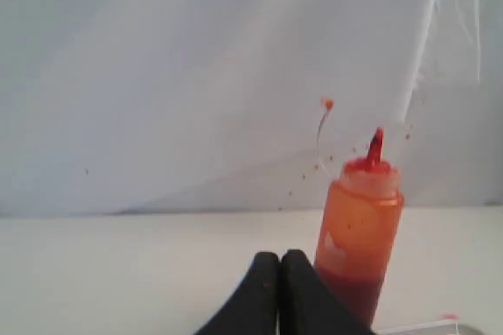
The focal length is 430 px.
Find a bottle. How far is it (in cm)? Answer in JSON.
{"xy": [364, 204], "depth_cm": 37.8}
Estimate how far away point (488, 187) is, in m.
0.836
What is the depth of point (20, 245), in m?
0.484
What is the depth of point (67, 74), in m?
0.498
